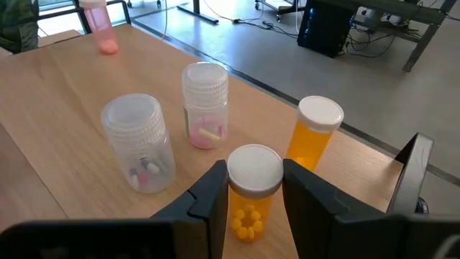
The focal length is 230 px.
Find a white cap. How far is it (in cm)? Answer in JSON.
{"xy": [254, 162], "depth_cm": 10.4}
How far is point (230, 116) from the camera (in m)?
0.220
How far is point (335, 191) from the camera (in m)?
0.072
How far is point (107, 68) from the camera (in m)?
0.264
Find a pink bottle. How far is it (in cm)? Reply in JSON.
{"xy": [99, 31], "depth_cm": 26.8}
